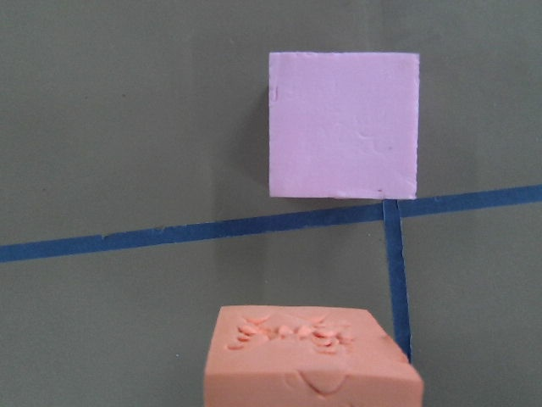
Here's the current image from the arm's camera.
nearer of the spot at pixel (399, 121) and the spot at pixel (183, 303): The spot at pixel (399, 121).
